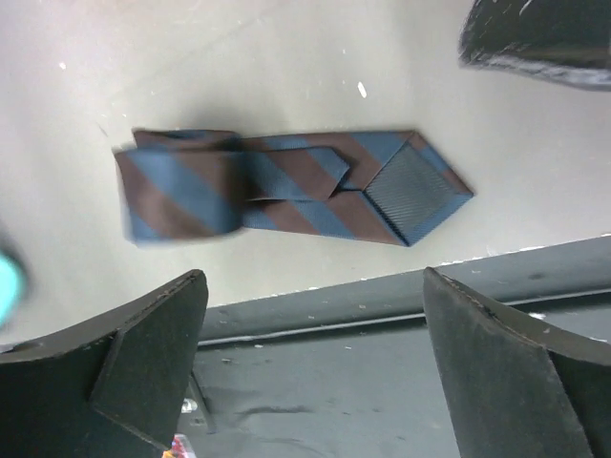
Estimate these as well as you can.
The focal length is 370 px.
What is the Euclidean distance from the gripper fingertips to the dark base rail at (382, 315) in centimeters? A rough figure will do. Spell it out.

fourteen centimetres

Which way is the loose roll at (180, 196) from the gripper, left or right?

left

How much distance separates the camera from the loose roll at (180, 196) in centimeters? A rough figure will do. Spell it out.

twenty-one centimetres

